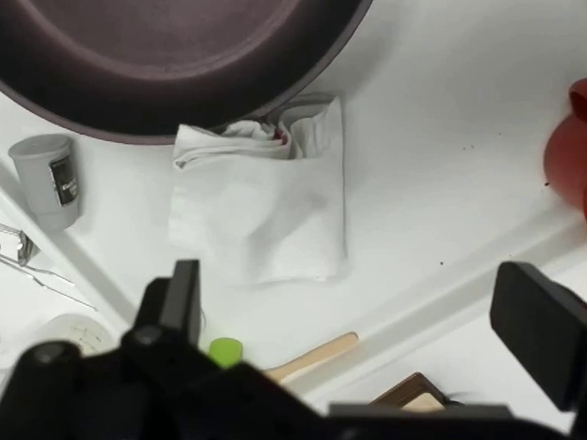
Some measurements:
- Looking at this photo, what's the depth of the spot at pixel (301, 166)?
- 14.0 inches
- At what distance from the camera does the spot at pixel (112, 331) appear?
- 19.4 inches
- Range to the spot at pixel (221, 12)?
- 15.5 inches
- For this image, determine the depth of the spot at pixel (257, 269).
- 16.7 inches
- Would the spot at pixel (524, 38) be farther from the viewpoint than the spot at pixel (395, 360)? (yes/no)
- no
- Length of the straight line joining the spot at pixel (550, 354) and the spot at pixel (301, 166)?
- 9.3 inches
